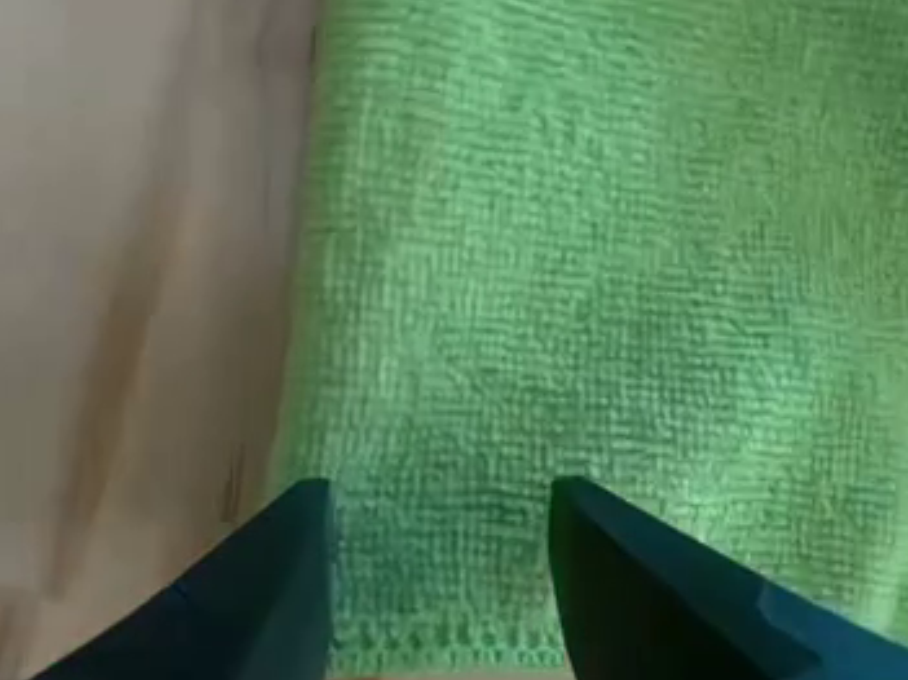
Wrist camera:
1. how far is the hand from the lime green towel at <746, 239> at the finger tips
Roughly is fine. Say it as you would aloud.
six centimetres
